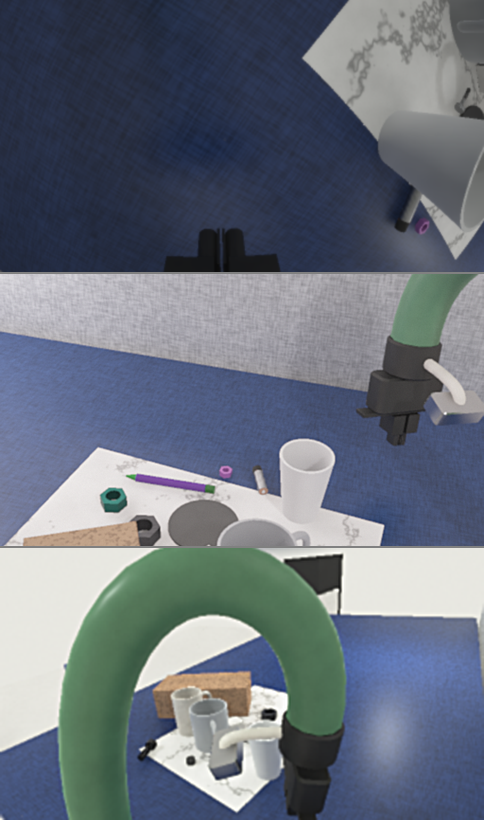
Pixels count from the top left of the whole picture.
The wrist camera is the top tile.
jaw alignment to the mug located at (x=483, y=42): right 23.6 centimetres, up 12.1 centimetres
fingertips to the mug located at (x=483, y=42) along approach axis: 6.3 centimetres
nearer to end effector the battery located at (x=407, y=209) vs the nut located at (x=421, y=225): the battery
